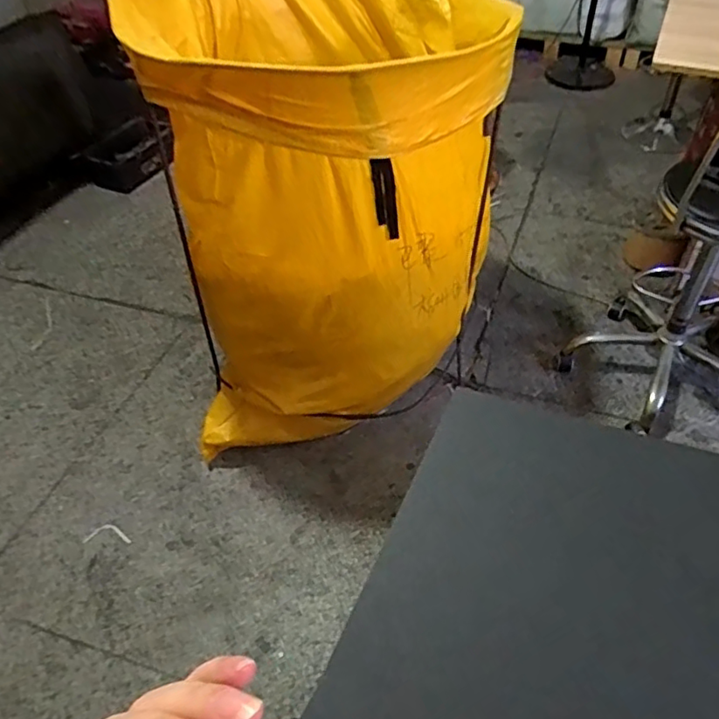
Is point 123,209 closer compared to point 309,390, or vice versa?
point 309,390

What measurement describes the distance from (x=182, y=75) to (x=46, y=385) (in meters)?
1.278

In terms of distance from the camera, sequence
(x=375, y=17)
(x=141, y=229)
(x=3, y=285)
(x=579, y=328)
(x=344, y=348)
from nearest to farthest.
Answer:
(x=344, y=348) → (x=375, y=17) → (x=579, y=328) → (x=3, y=285) → (x=141, y=229)

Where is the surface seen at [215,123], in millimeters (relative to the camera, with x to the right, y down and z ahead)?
(-255, -419, 1152)

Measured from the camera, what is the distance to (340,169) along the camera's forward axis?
1.178 m

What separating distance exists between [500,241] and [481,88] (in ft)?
3.818

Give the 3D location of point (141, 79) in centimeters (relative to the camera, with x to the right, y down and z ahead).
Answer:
(-37.8, -48.8, 114.9)

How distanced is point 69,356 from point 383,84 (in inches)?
59.77

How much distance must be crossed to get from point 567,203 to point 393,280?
1722mm

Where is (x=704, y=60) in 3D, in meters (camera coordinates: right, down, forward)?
(0.922, -0.792, 1.605)

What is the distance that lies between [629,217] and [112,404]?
2160 millimetres

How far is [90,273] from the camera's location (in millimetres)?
2339

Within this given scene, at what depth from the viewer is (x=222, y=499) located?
5.384 ft

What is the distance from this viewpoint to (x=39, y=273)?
2.333 metres

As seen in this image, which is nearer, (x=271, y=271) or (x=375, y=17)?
(x=271, y=271)

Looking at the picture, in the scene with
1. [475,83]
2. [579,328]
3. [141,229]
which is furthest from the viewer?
[141,229]

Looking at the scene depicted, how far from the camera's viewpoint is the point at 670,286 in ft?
7.285

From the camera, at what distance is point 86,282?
91.34 inches

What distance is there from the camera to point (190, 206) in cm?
133.6

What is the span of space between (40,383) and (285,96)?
137.4cm

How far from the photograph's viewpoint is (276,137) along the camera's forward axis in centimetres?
114.1

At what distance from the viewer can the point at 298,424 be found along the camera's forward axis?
5.218 feet

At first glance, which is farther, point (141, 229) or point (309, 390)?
point (141, 229)
